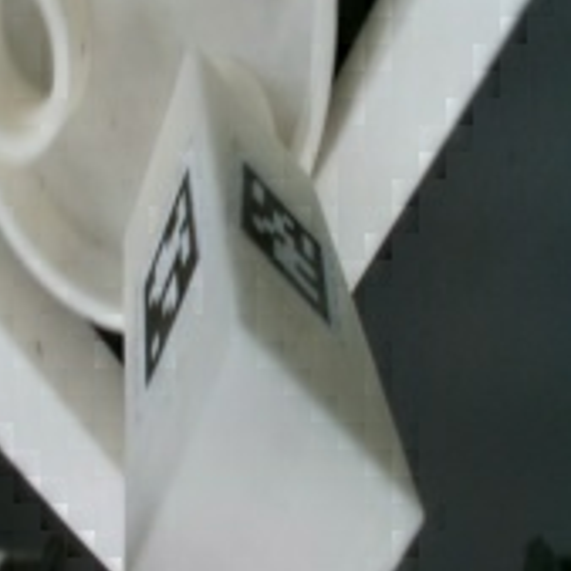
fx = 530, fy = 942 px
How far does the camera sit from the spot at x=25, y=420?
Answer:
About 155 millimeters.
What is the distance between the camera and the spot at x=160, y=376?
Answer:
About 96 millimeters.
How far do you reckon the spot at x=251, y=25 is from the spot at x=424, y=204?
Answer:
About 66 millimeters.
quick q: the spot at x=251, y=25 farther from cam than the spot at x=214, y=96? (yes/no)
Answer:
Yes.
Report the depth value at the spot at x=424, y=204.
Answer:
About 177 millimeters.
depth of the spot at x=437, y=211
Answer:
About 178 millimeters.
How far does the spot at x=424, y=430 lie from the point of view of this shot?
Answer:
About 197 millimeters.
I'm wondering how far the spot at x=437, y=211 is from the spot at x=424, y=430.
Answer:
About 47 millimeters.
